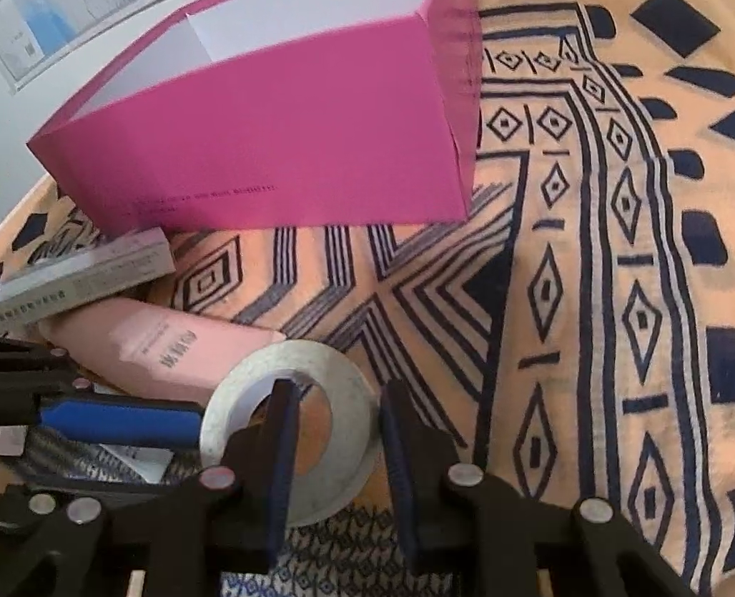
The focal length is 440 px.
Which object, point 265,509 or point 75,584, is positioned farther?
point 265,509

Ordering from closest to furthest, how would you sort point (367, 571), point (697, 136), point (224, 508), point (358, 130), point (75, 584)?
1. point (75, 584)
2. point (224, 508)
3. point (367, 571)
4. point (358, 130)
5. point (697, 136)

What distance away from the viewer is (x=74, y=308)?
0.208 metres

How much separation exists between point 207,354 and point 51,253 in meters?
0.267

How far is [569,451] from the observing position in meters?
0.127

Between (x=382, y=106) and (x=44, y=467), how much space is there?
248 mm

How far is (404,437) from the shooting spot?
3.72 inches

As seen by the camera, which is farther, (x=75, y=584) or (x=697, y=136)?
(x=697, y=136)

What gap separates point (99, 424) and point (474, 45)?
0.993 ft

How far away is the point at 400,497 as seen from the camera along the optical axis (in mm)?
82

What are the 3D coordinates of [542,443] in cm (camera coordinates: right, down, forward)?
(5.8, 4.8, 13.2)

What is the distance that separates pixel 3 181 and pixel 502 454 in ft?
4.123

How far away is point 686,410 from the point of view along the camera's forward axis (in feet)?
0.389

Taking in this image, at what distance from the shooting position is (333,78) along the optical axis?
15.8cm

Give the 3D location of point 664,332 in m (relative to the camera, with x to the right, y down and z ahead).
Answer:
(0.113, 0.014, 0.139)

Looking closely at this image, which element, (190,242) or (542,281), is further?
(190,242)

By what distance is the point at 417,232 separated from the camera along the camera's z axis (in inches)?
8.46

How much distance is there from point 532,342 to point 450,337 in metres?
0.032

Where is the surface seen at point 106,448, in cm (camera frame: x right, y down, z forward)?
(-11.9, 7.1, 16.9)

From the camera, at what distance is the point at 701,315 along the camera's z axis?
13.7cm

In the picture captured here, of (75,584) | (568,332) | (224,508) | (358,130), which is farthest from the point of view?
(358,130)

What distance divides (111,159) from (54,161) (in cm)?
6.5

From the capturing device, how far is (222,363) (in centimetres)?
17.6
